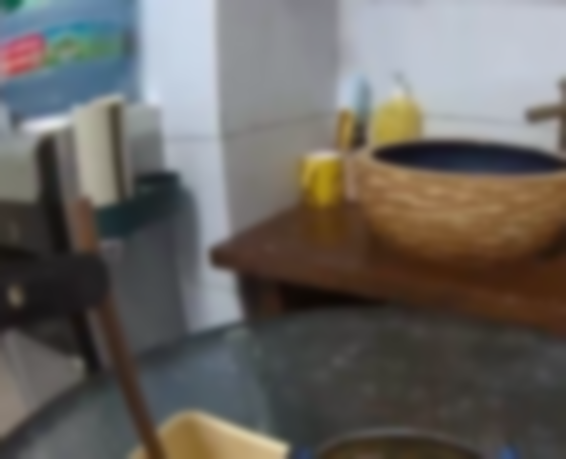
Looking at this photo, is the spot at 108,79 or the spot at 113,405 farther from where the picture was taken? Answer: the spot at 108,79
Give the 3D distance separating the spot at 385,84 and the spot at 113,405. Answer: 35.2 inches
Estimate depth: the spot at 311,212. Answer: 40.1 inches
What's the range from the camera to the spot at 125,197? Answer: 31.6 inches
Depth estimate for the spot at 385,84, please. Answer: 43.1 inches
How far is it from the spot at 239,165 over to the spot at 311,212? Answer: 7.2 inches
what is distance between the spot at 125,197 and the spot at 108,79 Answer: 10.2 inches
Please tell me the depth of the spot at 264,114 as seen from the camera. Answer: 38.2 inches
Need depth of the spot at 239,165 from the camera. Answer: 36.9 inches
